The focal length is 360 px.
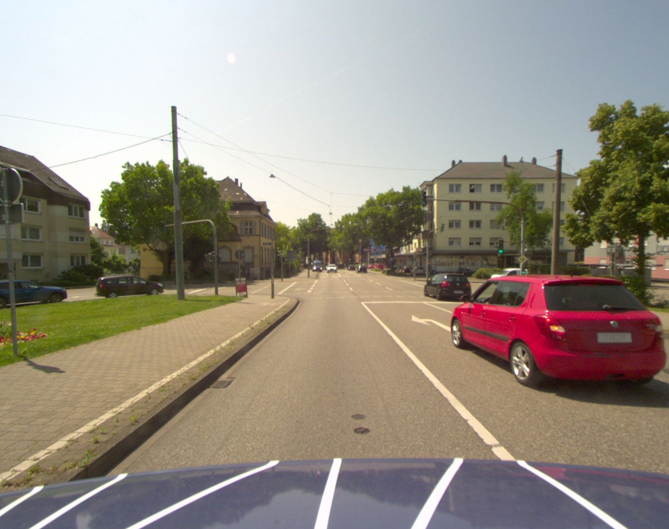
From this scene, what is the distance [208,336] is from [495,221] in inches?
2243

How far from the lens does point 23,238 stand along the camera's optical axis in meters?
34.5

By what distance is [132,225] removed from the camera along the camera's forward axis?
37.2m

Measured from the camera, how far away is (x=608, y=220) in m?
19.6

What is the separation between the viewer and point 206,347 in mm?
7884

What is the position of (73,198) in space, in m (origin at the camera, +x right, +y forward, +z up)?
(-27.83, 38.92, 6.99)

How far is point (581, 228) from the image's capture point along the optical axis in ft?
71.7

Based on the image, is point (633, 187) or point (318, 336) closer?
point (318, 336)

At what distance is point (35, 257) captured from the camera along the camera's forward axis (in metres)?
35.8

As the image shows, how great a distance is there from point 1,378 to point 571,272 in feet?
173

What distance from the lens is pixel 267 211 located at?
2327 inches

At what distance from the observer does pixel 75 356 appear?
6708 mm

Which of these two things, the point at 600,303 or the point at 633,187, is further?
the point at 633,187

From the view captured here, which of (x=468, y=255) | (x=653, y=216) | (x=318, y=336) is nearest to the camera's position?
(x=318, y=336)

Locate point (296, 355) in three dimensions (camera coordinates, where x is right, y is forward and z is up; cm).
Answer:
(-79, 753, -194)

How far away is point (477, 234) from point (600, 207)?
3686 centimetres

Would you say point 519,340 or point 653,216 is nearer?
point 519,340

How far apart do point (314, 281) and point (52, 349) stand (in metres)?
32.4

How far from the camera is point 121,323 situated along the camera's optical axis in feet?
39.7

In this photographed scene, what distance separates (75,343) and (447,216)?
5571 cm

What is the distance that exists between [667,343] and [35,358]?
363 inches

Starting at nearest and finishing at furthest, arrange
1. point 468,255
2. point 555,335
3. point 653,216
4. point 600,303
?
point 600,303
point 555,335
point 653,216
point 468,255

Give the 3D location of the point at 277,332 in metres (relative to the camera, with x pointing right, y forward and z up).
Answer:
(-1.67, 10.53, -2.03)
